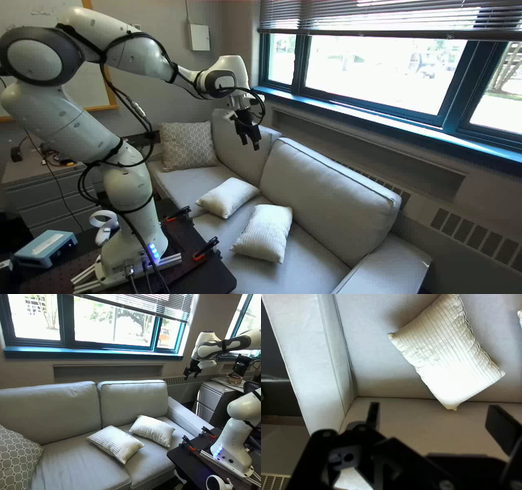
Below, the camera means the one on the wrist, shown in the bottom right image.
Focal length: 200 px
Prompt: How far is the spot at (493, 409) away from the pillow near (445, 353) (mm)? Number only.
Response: 576

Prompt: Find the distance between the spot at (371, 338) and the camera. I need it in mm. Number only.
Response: 846

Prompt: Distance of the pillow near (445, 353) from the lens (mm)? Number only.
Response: 696

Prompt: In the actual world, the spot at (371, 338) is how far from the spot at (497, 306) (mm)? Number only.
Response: 487

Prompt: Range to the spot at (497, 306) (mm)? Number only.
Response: 708

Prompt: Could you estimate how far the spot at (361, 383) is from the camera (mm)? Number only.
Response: 970

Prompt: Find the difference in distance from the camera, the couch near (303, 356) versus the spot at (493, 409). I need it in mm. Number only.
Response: 689

